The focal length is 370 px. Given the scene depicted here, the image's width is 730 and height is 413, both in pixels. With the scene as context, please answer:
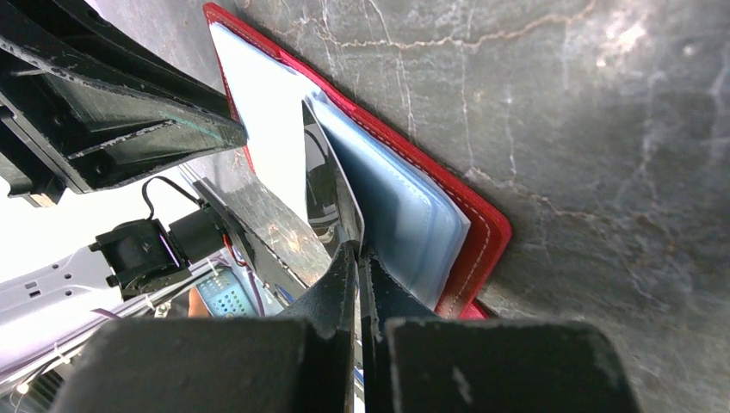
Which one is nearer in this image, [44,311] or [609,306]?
[609,306]

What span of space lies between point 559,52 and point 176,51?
29.5 centimetres

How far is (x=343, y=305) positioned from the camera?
85 mm

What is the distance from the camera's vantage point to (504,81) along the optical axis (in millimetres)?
72

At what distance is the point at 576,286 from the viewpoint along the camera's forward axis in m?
0.08

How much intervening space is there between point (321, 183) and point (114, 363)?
121 millimetres

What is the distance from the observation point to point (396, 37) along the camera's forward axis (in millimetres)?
90

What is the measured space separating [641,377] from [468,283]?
4.3cm

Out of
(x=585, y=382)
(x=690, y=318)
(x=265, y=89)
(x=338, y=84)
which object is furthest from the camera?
(x=265, y=89)

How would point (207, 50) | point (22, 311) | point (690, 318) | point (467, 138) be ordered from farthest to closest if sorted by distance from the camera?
point (22, 311) > point (207, 50) > point (467, 138) > point (690, 318)

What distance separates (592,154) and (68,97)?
201mm

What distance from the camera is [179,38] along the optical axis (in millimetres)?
253

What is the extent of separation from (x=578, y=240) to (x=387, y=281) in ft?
0.15

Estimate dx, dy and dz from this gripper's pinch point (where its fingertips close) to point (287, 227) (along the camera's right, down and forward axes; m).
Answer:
(-0.053, -0.003, 0.118)

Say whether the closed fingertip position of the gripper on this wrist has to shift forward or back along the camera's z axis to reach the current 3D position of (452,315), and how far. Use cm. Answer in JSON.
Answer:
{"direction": "back", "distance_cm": 2.7}

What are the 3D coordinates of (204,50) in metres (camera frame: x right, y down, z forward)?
(-0.095, -0.094, 0.220)

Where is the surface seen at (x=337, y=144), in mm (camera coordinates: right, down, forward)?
(-9, -21, 126)

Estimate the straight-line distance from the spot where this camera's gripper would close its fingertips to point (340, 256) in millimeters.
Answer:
26

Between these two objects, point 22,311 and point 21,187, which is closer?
point 21,187

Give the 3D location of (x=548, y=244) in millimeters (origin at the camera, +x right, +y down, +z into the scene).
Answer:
(42, 8, 83)

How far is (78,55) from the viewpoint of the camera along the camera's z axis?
15.4 centimetres

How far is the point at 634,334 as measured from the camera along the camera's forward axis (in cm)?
7.6

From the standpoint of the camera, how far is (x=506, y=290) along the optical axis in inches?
4.05

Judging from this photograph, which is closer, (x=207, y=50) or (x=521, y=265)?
(x=521, y=265)

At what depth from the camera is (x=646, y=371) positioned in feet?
0.26

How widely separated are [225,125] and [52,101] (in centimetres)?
7.2

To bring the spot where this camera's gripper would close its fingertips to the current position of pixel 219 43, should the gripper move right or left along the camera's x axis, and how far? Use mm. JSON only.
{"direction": "left", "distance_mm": 62}
